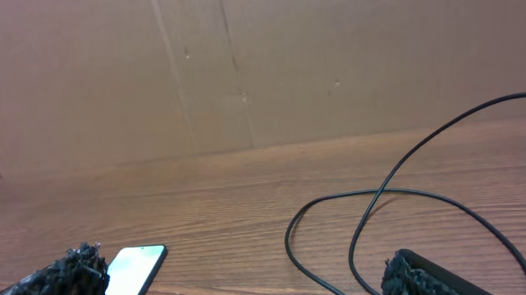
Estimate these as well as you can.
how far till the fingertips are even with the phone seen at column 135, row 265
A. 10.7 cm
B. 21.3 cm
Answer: B
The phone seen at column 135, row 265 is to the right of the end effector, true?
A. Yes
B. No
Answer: B
